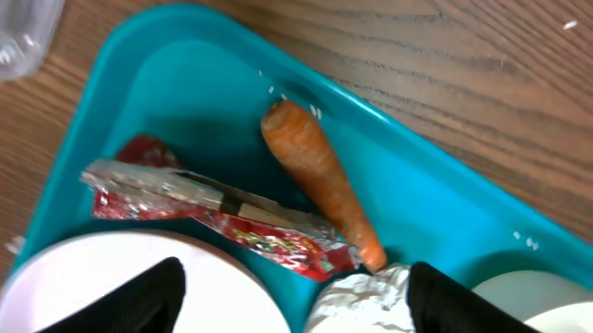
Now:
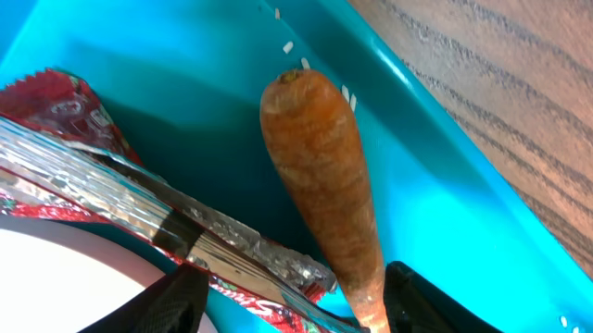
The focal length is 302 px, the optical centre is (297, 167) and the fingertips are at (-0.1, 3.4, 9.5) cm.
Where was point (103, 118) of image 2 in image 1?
[171, 156]
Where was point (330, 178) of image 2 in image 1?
[310, 158]
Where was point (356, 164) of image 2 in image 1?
[323, 148]
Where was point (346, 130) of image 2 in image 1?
[311, 130]
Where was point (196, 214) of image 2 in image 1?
[237, 194]
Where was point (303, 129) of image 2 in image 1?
[286, 133]
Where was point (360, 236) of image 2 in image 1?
[339, 192]
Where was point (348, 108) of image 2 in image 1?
[311, 117]
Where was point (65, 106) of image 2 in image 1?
[152, 152]
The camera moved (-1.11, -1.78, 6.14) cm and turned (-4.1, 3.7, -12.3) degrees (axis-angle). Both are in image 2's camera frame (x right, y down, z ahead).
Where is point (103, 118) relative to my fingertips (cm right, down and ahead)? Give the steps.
Match in image 1: (171, 156)
Lens distortion: small
With the camera's turn undone = (171, 156) rotated by (4.1, -3.7, 12.3) degrees = (154, 104)
Shift in x = 154 - 103 = 51 px
Pixels from centre = 154 - 297 = -143 px
Depth = (focal length · move right - pixels from centre · move ahead) / shift = (302 · (-1.11) - (-143) · 6.14) / 51 = (-335.22 - (-878.02)) / 51 = 542.8 / 51 = 10.6 cm
Right of the camera = (x - centre x) · depth / focal length = (103 - 297) · 10.6 / 302 = -6.8 cm
Down from the camera = (y - centre y) · depth / focal length = (118 - 167) · 10.6 / 302 = -1.7 cm
From the fingertips = (right, down, depth) - fingertips = (-6.8, -1.7, 10.6) - (-0.1, 3.4, 9.5) = (-6.7, -5.1, 1.1) cm
Between the fingers? no
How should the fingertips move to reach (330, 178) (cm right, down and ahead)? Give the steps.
Match in image 1: (310, 158)
Lens distortion: small
With the camera's turn undone = (310, 158) rotated by (4.1, -3.7, 12.3) degrees = (295, 137)
Shift in y = 137 - 178 = -41 px
Pixels from centre = 137 - 167 = -30 px
Depth = (focal length · move down - pixels from centre · move ahead) / shift = (302 · (-1.78) - (-30) · 6.14) / (-41) = (-537.56 - (-184.2)) / (-41) = -353.36 / (-41) = 8.6 cm
Right of the camera = (x - centre x) · depth / focal length = (330 - 297) · 8.6 / 302 = 0.9 cm
Down from the camera = (y - centre y) · depth / focal length = (178 - 167) · 8.6 / 302 = 0.3 cm
From the fingertips = (right, down, depth) - fingertips = (0.9, 0.3, 8.6) - (-0.1, 3.4, 9.5) = (1.0, -3.1, -0.9) cm
Between the fingers? no
